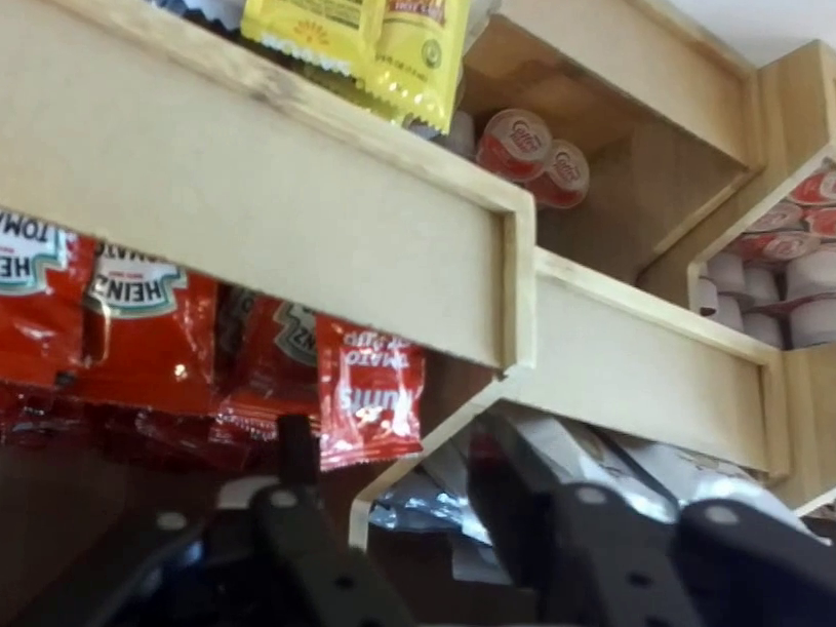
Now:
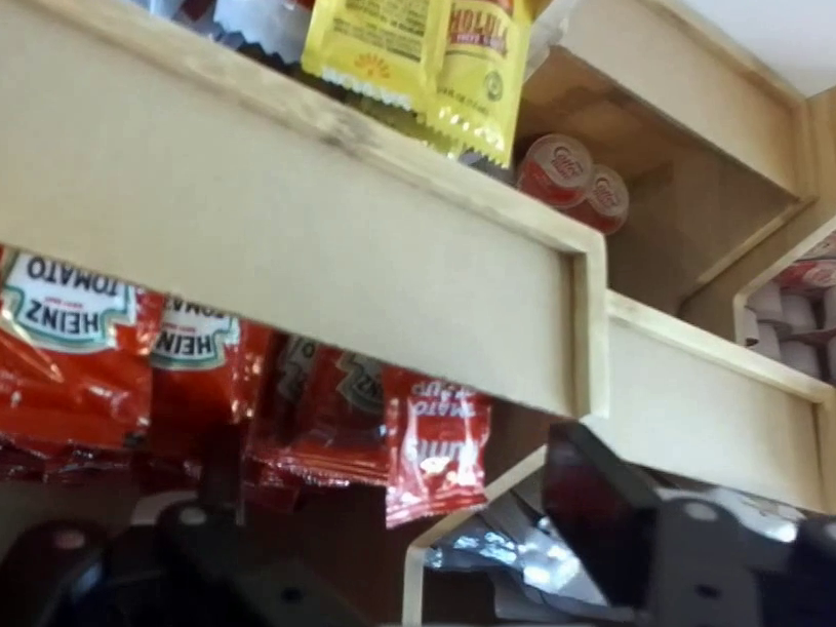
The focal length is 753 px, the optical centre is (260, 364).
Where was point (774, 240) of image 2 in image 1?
[726, 209]
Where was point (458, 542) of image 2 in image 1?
[409, 502]
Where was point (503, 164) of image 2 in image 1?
[443, 131]
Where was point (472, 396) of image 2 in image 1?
[405, 347]
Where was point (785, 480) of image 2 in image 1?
[727, 438]
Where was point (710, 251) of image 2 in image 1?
[664, 222]
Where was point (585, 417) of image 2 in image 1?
[511, 367]
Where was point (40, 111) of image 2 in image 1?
out of view
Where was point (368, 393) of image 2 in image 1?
[305, 346]
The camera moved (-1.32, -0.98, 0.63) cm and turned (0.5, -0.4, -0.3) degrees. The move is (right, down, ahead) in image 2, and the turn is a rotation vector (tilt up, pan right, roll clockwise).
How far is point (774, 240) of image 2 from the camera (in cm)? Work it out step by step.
Same point in image 1: (726, 209)
Lens distortion: small
Without the rotation = (726, 209) rotated by (-0.5, 0.4, 0.3) degrees = (733, 218)
Disparity in x = 733 - 774 = -41 px
Pixels from centre = 733 - 260 = 473 px
Depth = (focal length * move right - pixels from centre * move ahead) / disparity = (753 * (-1.32) - 473 * 0.63) / (-41) = (-993.96 - 297.99) / (-41) = -1291.95 / (-41) = 31.5 cm
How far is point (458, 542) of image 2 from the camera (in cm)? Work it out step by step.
Same point in image 1: (409, 502)
Lens distortion: small
Without the rotation = (409, 502) rotated by (-0.5, 0.4, 0.3) degrees = (414, 510)
Disparity in x = 414 - 458 = -44 px
Pixels from centre = 414 - 260 = 154 px
Depth = (focal length * move right - pixels from centre * move ahead) / disparity = (753 * (-1.32) - 154 * 0.63) / (-44) = (-993.96 - 97.02) / (-44) = -1090.98 / (-44) = 24.8 cm
